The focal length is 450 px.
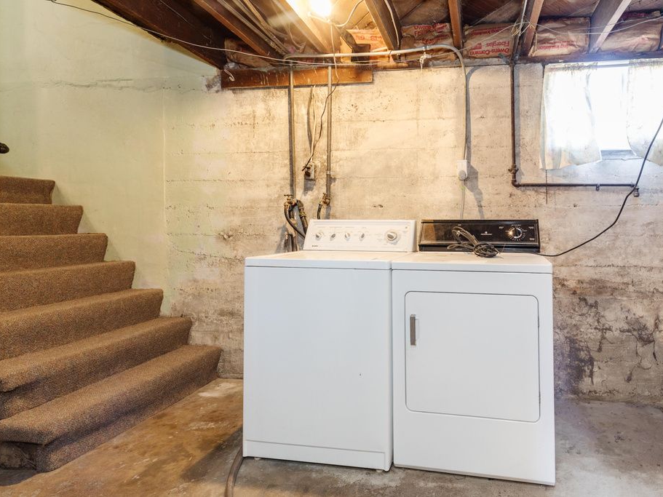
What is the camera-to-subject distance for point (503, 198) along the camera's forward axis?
2.76 meters

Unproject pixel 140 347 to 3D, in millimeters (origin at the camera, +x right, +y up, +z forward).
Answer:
(-1121, -583, 2690)

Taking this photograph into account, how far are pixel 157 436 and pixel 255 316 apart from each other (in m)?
0.85

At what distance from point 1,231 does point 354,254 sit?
7.11 feet

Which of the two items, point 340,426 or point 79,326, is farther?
point 79,326

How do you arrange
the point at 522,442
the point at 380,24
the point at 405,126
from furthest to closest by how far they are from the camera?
1. the point at 405,126
2. the point at 380,24
3. the point at 522,442

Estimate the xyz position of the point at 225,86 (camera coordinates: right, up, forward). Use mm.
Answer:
(-733, 1123, 3140)

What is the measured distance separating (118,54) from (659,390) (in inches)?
166

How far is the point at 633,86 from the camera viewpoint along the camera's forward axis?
258cm

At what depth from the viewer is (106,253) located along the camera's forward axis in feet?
11.0

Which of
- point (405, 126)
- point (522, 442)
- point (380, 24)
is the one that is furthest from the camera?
point (405, 126)

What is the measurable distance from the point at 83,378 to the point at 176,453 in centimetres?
64

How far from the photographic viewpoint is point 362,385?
6.28 ft

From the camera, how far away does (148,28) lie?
2.67 metres

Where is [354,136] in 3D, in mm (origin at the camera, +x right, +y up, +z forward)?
(152, 746, 2991)

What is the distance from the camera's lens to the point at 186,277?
128 inches

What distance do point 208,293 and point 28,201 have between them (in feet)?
4.64

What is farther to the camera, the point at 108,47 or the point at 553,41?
the point at 108,47

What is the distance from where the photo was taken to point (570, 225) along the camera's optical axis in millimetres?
2687

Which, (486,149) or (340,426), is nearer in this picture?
(340,426)

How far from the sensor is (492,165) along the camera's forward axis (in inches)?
110

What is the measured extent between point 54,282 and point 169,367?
0.80 m

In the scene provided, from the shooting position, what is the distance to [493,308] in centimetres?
179
